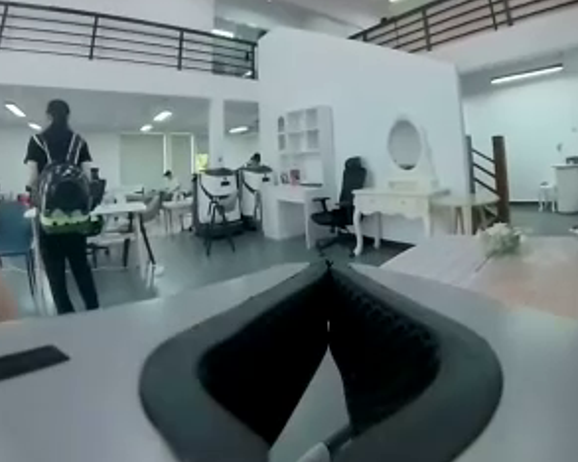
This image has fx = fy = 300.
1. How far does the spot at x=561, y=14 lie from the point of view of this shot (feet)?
6.9
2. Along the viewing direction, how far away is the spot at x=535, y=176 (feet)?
12.5
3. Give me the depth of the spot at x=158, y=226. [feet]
19.1
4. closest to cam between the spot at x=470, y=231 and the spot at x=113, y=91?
spot at x=470, y=231
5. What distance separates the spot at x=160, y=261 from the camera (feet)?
12.4
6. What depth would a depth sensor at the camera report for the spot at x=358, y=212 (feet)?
11.2
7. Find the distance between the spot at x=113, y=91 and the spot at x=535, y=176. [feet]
23.1
